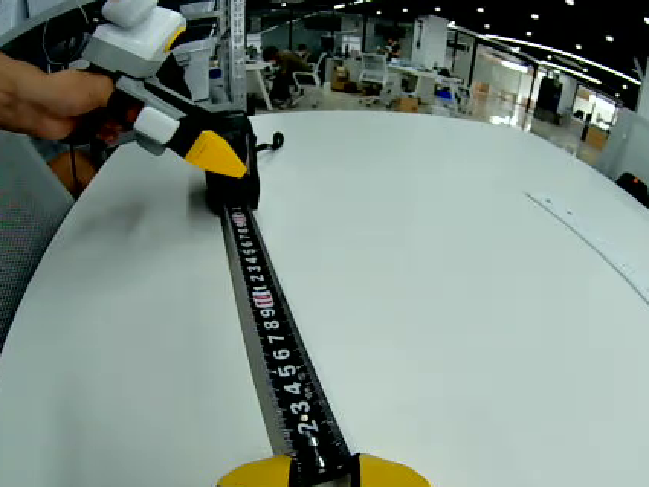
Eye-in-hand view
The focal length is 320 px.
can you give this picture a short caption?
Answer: stretching a tape measure with two grippers
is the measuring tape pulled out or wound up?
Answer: it's pulled out, with a length of the black tape showing.
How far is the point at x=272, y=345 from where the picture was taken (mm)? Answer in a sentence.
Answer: It's about 151 millimeters away.
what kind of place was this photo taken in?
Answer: an open-plan office
